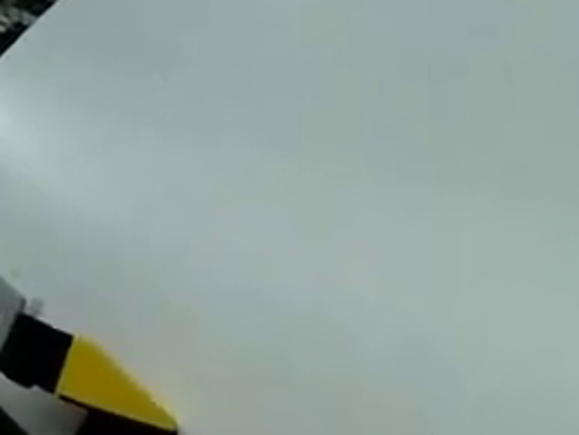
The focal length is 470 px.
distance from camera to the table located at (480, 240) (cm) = 16.1
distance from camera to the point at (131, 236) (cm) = 22.9
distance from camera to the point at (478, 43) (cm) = 23.4
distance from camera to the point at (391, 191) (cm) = 18.8
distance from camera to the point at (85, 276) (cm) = 22.6
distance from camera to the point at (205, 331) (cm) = 17.8
